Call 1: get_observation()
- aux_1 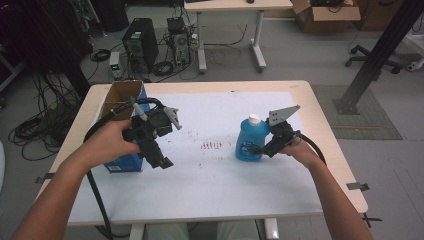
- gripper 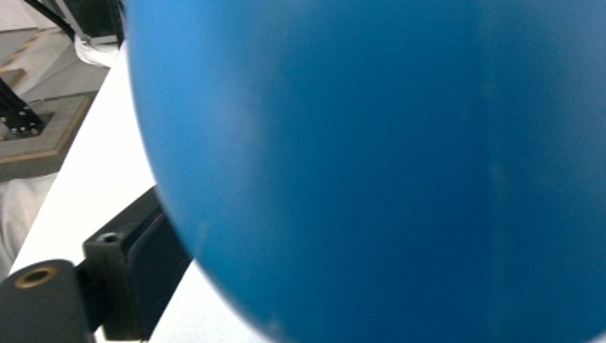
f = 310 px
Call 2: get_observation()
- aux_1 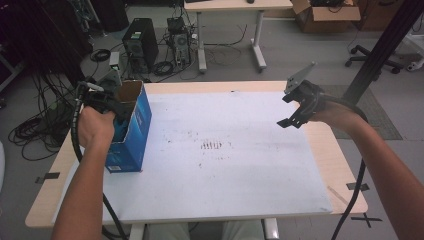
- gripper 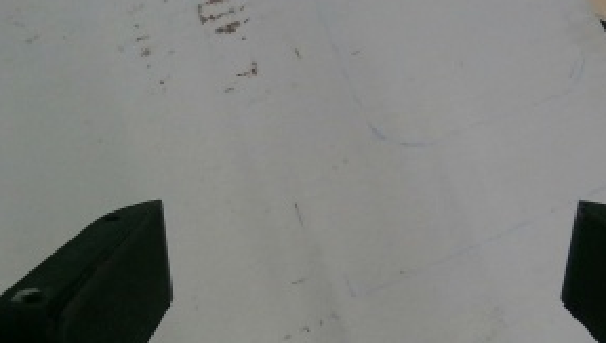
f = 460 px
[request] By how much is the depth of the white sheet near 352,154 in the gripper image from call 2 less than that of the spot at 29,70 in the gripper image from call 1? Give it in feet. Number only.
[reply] 5.0
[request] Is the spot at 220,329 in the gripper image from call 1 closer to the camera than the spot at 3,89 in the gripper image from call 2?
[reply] Yes
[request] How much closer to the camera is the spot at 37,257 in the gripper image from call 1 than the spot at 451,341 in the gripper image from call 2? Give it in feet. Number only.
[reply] 0.2
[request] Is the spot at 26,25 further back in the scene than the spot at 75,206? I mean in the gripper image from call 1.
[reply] Yes
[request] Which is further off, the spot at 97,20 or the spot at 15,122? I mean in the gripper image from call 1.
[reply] spot at 97,20
